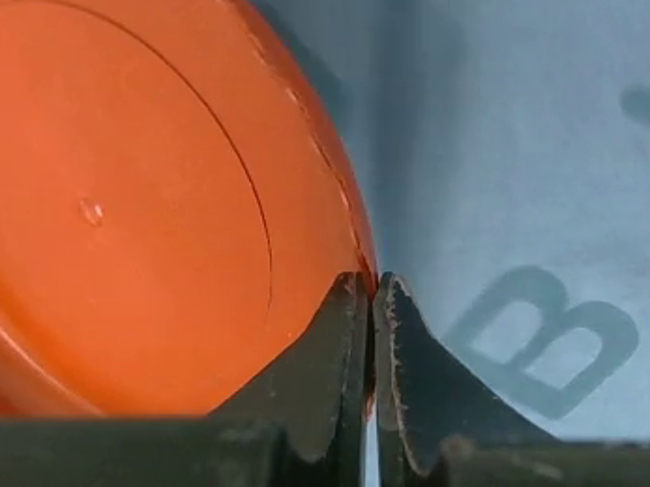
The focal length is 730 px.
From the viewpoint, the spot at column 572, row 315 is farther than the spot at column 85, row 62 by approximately 0.055 m.
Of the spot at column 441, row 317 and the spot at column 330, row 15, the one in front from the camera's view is the spot at column 330, row 15.
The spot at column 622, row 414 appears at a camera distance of 0.234 m.
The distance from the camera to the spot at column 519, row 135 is 0.197 m.
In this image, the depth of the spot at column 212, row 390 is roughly 0.193 m.
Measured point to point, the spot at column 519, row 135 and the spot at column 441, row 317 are 0.062 m apart.
